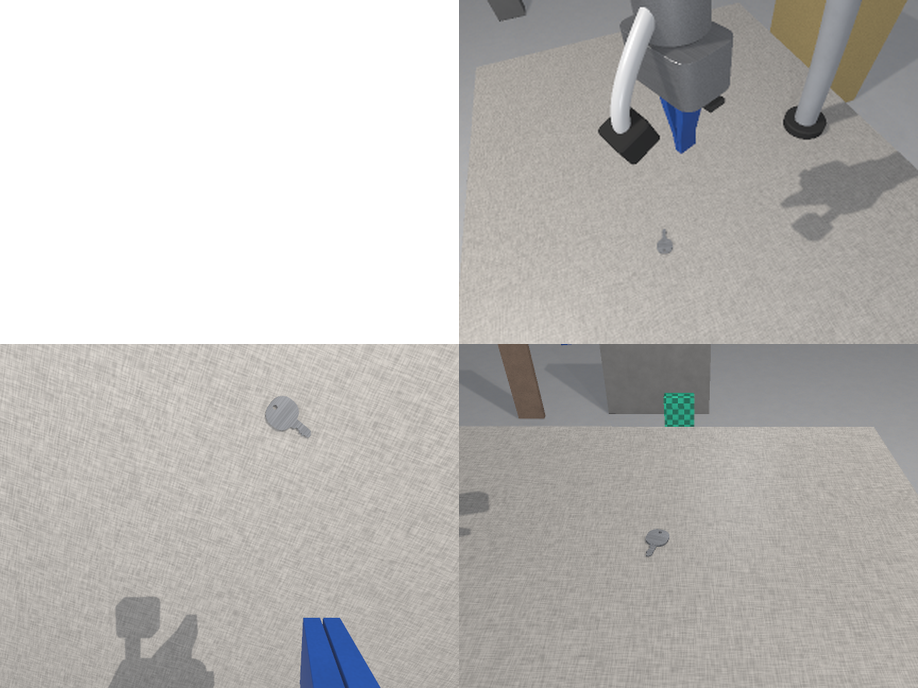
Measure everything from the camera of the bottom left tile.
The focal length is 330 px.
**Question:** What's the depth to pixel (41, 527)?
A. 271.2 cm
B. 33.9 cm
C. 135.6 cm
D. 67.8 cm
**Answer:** B

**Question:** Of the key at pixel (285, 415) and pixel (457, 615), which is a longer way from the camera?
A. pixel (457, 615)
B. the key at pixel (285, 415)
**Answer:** A

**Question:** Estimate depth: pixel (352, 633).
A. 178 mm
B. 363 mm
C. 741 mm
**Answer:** B

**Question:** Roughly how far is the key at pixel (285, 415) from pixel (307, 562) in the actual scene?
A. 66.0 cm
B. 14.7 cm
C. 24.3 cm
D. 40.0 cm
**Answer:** B

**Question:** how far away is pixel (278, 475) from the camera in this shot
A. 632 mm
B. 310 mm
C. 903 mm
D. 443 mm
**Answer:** B

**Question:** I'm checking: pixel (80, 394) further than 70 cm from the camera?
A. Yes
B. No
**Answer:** B

